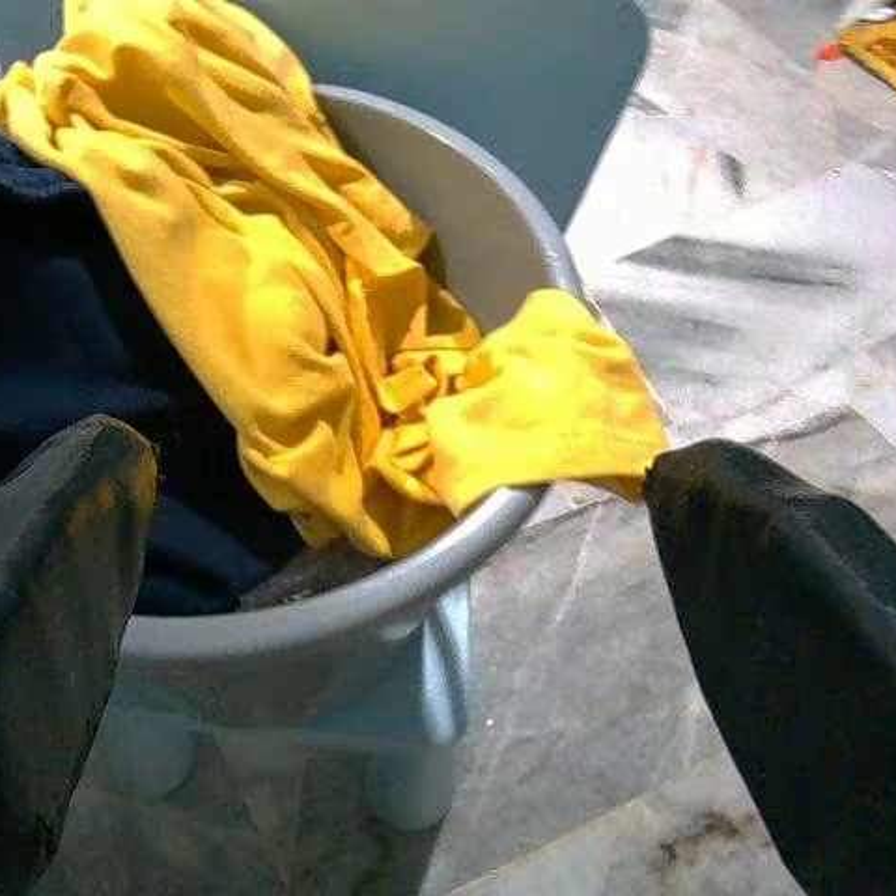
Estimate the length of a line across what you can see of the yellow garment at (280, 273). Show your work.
Real span: about 26.0 cm
Endpoints: (40, 56), (513, 484)
Span in the image = sqrt((513 - 40)^2 + (484 - 56)^2) = 638 px
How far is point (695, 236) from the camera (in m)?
1.187
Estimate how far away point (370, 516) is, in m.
0.328
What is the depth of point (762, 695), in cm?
7.7
